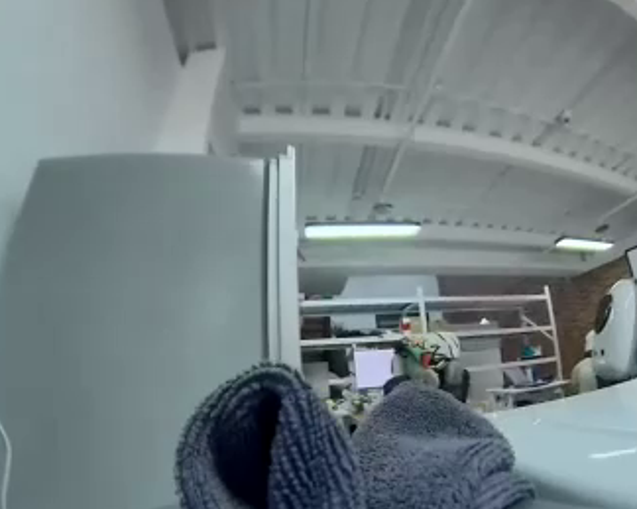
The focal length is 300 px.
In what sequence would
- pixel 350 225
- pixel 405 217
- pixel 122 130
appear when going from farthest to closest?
1. pixel 405 217
2. pixel 350 225
3. pixel 122 130

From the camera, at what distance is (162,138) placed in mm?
1324

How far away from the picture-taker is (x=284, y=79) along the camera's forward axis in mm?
1936

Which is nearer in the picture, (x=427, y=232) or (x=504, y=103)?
(x=504, y=103)

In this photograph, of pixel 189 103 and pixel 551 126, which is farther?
pixel 551 126

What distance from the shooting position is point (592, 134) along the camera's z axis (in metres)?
2.10

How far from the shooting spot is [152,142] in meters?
1.24

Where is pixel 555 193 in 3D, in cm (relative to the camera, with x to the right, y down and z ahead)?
(283.3, -87.3, 301.8)

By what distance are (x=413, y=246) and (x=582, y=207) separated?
2.46 metres

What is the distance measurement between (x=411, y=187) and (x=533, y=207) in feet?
5.87

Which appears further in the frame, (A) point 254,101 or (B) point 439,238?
(B) point 439,238

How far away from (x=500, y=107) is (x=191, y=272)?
8.396 feet

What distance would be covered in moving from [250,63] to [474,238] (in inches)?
134.66

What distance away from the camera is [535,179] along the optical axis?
2838mm

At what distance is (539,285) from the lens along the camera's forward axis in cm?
413.4

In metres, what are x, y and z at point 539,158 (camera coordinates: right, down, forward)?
(2.002, -0.987, 2.340)

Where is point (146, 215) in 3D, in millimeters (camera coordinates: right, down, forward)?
(-307, -78, 507)

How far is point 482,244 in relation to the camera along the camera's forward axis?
3.98 meters

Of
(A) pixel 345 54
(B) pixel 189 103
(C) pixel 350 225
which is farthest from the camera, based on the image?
(C) pixel 350 225

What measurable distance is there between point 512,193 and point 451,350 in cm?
261.7

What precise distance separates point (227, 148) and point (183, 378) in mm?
1674

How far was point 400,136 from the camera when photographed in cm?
222.1

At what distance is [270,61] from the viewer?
1.80 m
